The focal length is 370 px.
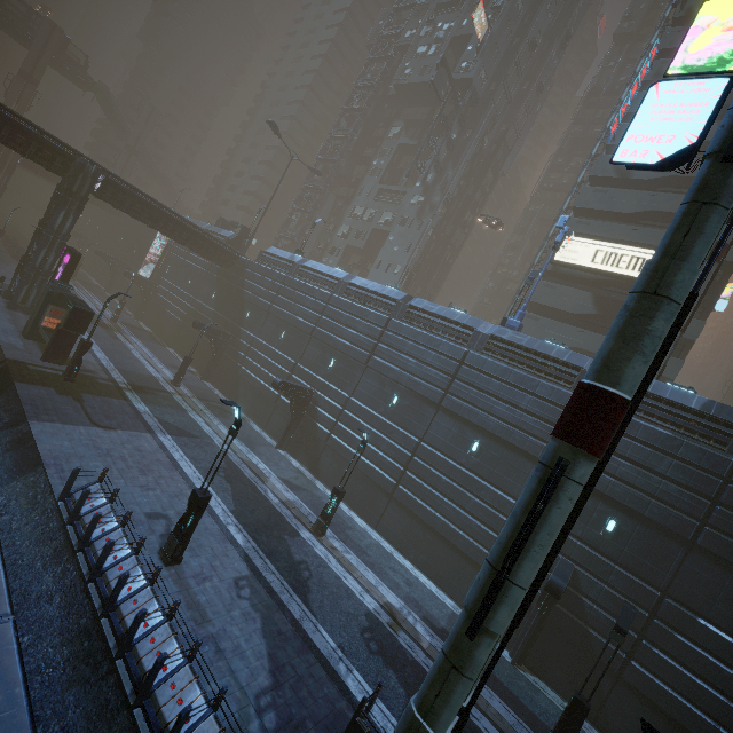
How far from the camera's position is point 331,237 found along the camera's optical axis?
5122 centimetres

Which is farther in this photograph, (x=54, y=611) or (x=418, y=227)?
(x=418, y=227)

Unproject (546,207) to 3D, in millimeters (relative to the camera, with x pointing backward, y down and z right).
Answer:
(-61656, -26686, 30346)

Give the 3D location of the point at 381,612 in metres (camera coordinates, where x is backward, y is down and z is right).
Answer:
(-14.79, 9.91, 0.62)

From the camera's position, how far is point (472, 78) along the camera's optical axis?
41.2 metres

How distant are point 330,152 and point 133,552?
56842 millimetres

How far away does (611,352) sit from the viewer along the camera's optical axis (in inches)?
248

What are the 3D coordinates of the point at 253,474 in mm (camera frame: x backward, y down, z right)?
(-20734, 6123, -6382)

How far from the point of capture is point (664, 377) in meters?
25.5

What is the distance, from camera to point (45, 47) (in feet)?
175

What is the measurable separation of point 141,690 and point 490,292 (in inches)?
2531

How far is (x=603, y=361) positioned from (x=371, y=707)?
10643 millimetres

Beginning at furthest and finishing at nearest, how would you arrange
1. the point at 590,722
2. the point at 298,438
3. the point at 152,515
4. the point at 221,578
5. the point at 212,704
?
the point at 298,438 → the point at 590,722 → the point at 152,515 → the point at 221,578 → the point at 212,704

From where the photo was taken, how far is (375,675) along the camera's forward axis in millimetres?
11648

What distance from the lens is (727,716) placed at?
41.8ft

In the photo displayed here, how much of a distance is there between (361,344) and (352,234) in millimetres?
28799

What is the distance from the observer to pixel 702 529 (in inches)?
564

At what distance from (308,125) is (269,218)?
18.0 metres

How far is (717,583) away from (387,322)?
19.6 m

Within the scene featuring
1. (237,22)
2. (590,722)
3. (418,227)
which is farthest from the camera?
(237,22)

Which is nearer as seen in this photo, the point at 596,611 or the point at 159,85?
the point at 596,611

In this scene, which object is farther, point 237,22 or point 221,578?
point 237,22

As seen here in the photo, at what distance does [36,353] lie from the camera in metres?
21.6
